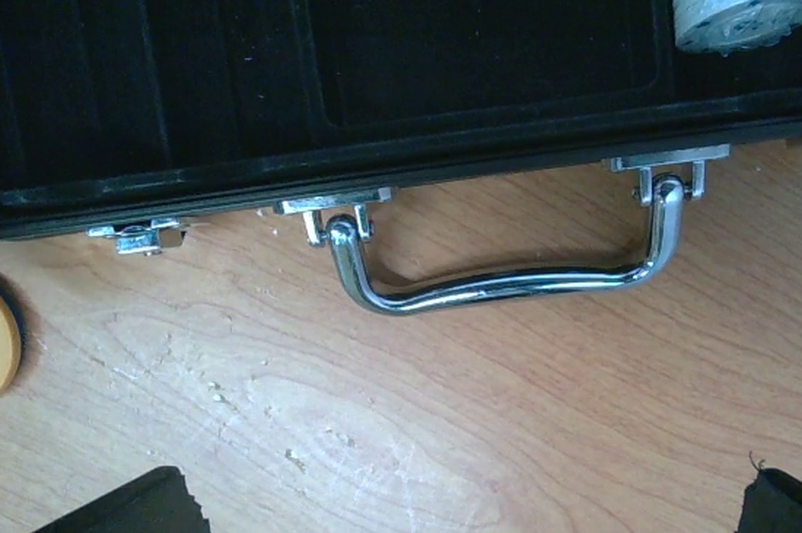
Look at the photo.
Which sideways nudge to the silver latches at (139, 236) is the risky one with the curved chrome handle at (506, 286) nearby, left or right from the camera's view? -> Right.
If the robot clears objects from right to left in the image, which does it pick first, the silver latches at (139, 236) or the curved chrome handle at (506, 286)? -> The curved chrome handle.
